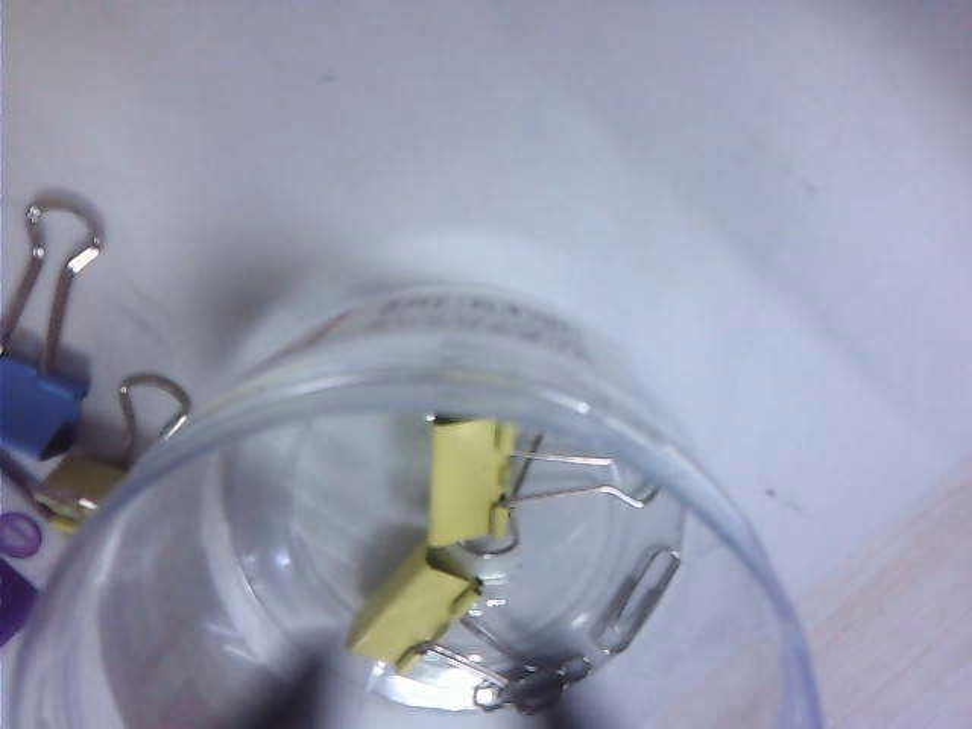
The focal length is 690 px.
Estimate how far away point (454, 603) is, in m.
0.144
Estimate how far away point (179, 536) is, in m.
0.139
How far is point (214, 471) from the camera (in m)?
0.140
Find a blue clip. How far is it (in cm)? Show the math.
Pixel: (38, 398)
Opposite edges: (34, 457), (59, 202)
Size in the image = sqrt((59 - 34)^2 + (457 - 202)^2) = 256 px
Physical size: about 4.9 cm
Distance = focal length * physical size / size in the image = 690 * 4.9 / 256 = 13.2 cm
